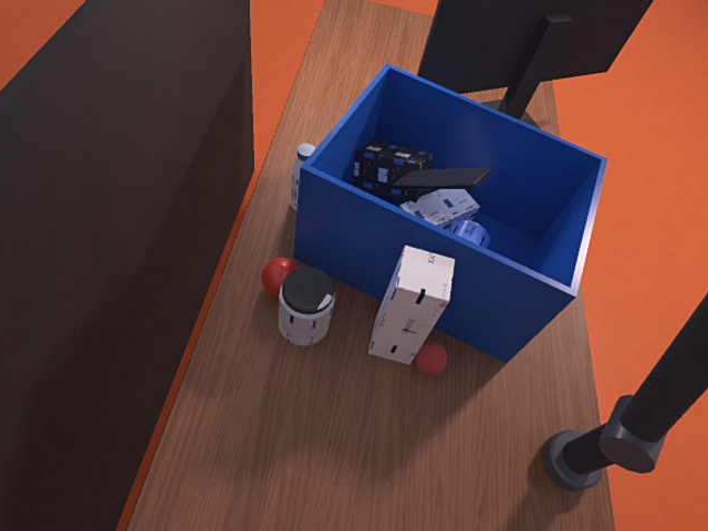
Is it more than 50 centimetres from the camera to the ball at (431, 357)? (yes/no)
Yes
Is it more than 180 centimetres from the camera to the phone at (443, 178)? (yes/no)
No
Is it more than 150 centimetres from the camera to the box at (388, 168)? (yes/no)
No
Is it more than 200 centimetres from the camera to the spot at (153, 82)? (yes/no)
No
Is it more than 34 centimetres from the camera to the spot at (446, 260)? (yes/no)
Yes
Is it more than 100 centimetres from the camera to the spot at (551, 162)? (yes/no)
No
